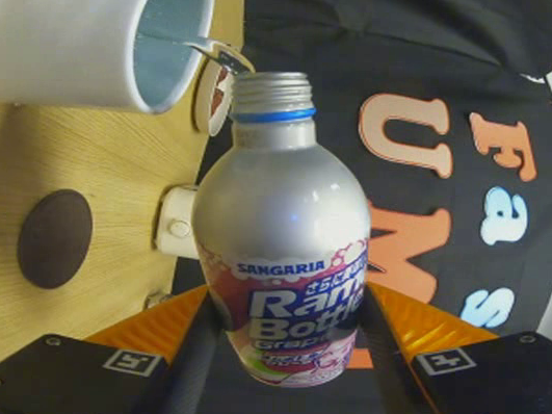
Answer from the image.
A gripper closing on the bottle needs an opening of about 5.8 centimetres.
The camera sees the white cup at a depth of 7.5 centimetres.
